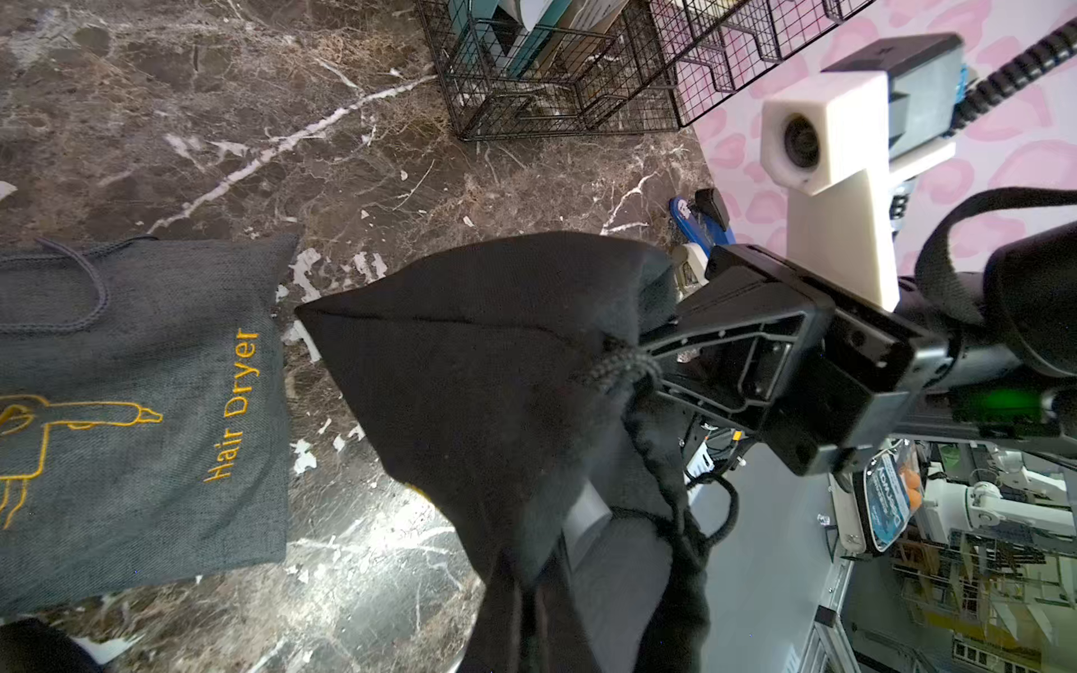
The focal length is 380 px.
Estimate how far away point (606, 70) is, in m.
0.513
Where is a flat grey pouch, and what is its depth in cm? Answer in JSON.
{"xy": [146, 408], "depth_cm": 18.9}
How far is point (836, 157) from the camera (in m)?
0.127
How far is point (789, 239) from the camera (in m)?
0.183
